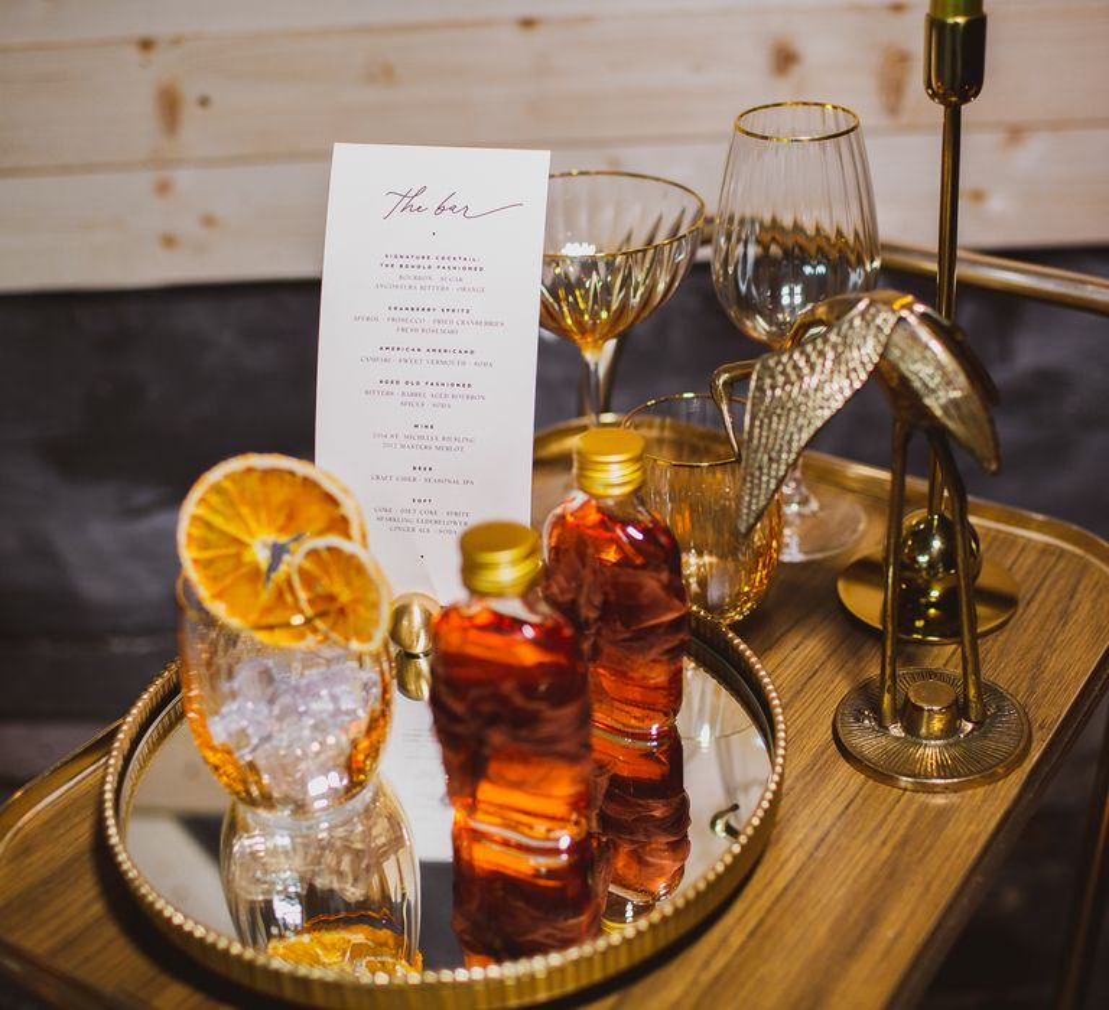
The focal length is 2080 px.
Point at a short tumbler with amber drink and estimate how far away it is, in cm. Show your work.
Pixel: (705, 502)
Edges: (667, 398), (748, 612)
Apparent span = sqrt((748 - 667)^2 + (612 - 398)^2) = 229 px
Actual span: about 10.5 cm
Distance = focal length * actual span / apparent span = 2080 * 10.5 / 229 = 95.4 cm
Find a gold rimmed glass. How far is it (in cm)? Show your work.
Pixel: (794, 258)
Edges: (790, 103), (807, 557)
Apparent span = sqrt((807 - 790)^2 + (557 - 103)^2) = 454 px
Actual span: about 22.3 cm
Distance = focal length * actual span / apparent span = 2080 * 22.3 / 454 = 102.2 cm
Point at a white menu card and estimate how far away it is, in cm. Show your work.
Pixel: (429, 344)
Edges: (425, 590), (438, 149)
Apparent span = sqrt((438 - 425)^2 + (590 - 149)^2) = 441 px
Actual span: about 19.2 cm
Distance = focal length * actual span / apparent span = 2080 * 19.2 / 441 = 90.6 cm
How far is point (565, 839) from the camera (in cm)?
82.2
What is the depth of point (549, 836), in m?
0.82
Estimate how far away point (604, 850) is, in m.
0.84
